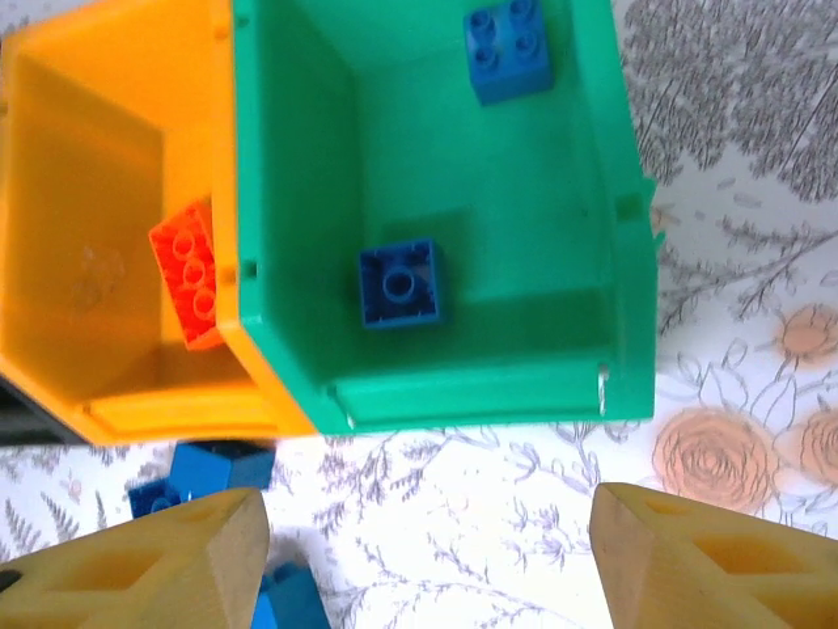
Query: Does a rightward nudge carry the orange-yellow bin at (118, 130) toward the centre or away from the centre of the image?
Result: toward the centre
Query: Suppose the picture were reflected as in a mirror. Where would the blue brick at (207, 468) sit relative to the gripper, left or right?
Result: right
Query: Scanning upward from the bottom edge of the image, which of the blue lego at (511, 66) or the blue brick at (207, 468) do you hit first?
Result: the blue brick
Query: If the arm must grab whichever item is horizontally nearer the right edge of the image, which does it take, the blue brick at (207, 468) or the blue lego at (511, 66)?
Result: the blue lego
